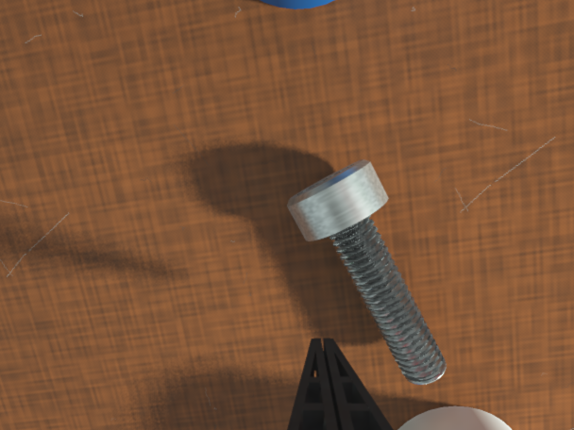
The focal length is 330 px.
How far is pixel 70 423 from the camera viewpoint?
0.592 ft

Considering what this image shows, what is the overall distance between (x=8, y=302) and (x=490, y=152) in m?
0.250

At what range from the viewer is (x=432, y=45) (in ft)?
0.473

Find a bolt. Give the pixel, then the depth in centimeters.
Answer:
(369,263), 13.0 centimeters

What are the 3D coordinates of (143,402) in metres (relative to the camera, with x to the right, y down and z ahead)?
(-0.079, 0.103, 0.176)

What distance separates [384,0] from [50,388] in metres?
0.256

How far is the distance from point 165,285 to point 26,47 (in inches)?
4.95

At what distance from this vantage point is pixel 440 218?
0.503 feet

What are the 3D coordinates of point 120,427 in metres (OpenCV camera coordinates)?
(-0.093, 0.120, 0.179)

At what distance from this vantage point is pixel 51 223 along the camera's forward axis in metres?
0.165

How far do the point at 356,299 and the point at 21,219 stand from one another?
172 millimetres

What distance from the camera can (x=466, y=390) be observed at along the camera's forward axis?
16.4 cm

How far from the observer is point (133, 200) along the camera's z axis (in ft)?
0.529

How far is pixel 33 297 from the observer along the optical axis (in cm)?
17.1

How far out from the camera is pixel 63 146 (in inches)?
6.29
